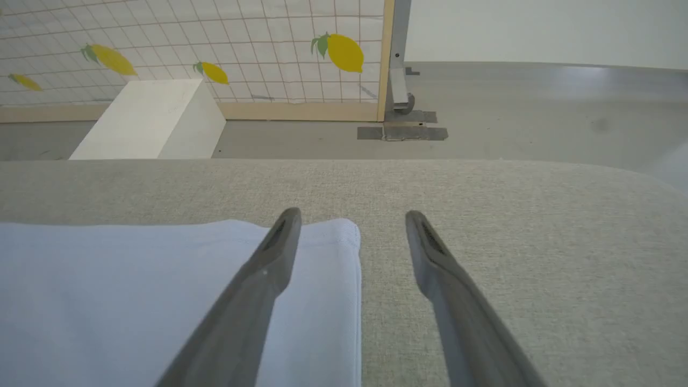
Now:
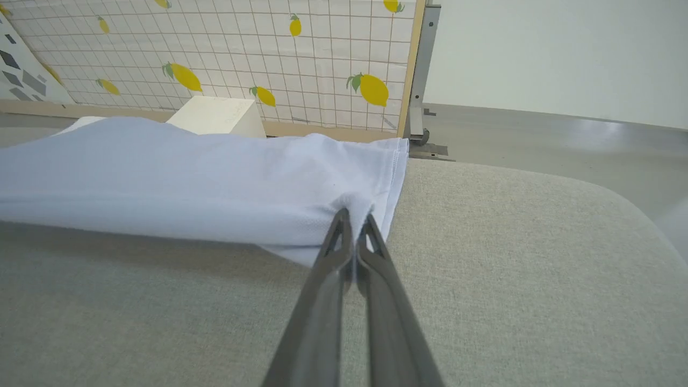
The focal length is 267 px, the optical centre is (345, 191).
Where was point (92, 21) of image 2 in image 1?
out of view
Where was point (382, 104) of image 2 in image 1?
[358, 70]
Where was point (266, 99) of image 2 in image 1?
[216, 76]
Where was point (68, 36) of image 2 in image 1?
out of view
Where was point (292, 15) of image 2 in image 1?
out of view
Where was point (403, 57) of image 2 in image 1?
[378, 8]
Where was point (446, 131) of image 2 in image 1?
[434, 92]
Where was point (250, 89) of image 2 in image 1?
[194, 66]
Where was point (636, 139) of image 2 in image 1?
[633, 83]
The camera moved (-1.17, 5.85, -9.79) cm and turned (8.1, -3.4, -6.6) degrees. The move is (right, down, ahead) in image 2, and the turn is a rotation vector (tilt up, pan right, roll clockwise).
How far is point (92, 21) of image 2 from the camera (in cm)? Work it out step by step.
In image 1: out of view, so can't triangulate
Depth ≈ 72.6 cm
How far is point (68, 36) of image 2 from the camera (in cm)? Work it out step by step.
In image 1: out of view, so can't triangulate
Depth ≈ 77.3 cm
